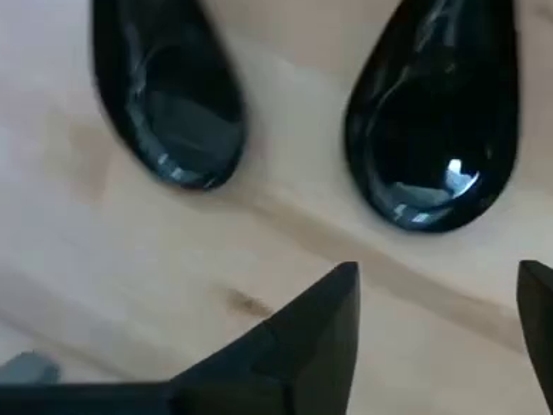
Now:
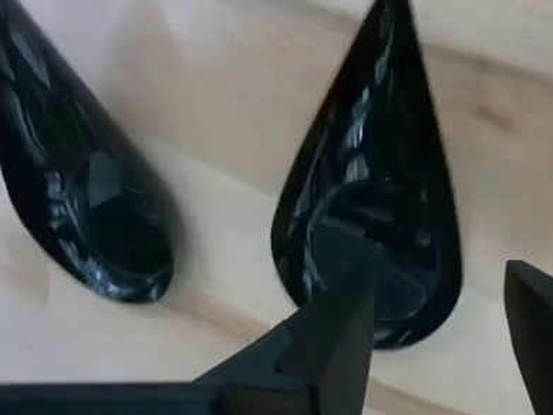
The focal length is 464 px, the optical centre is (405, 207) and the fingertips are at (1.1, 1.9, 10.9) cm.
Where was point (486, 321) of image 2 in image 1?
[532, 214]
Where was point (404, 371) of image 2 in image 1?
[442, 260]
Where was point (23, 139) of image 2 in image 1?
[120, 5]
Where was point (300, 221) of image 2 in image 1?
[373, 100]
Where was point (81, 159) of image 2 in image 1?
[162, 42]
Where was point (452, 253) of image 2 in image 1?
[509, 137]
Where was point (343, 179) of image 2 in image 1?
[416, 61]
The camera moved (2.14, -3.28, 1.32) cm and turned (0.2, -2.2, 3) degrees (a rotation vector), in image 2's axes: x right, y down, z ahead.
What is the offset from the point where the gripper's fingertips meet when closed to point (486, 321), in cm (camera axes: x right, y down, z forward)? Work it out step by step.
Match in image 1: (532, 214)
Lens distortion: small
With the camera's turn undone = (532, 214) rotated by (-0.2, 2.2, -3) degrees = (552, 209)
Shift in y = 209 - 321 = -112 px
Pixels from centre = 209 - 207 = 2 px
Depth = (focal length × move down - pixels from centre × move ahead) / shift = (464 × (-3.28) - 2 × 1.32) / (-112) = (-1521.92 - 2.64) / (-112) = -1524.56 / (-112) = 13.6 cm
Right of the camera = (x - centre x) × depth / focal length = (486 - 405) × 13.6 / 464 = 2.4 cm
Down from the camera = (y - centre y) × depth / focal length = (321 - 207) × 13.6 / 464 = 3.3 cm
Offset = (right, down, depth) - fingertips = (2.4, 3.3, 13.6) - (1.1, 1.9, 10.9) = (1.3, 1.4, 2.7) cm
Is that point where the fingertips would close? no
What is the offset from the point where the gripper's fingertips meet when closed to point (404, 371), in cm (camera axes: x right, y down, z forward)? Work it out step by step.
Match in image 1: (442, 260)
Lens distortion: small
With the camera's turn undone = (442, 260) rotated by (-0.2, 2.2, -3) degrees = (463, 259)
Shift in y = 259 - 371 = -112 px
Pixels from centre = 259 - 207 = 52 px
Depth = (focal length × move down - pixels from centre × move ahead) / shift = (464 × (-3.28) - 52 × 1.32) / (-112) = (-1521.92 - 68.64) / (-112) = -1590.56 / (-112) = 14.2 cm
Right of the camera = (x - centre x) × depth / focal length = (404 - 405) × 14.2 / 464 = 0.0 cm
Down from the camera = (y - centre y) × depth / focal length = (371 - 207) × 14.2 / 464 = 5.0 cm
Offset = (right, down, depth) - fingertips = (0.0, 5.0, 14.2) - (1.1, 1.9, 10.9) = (-1.1, 3.1, 3.3) cm
Is that point where the fingertips would close? no
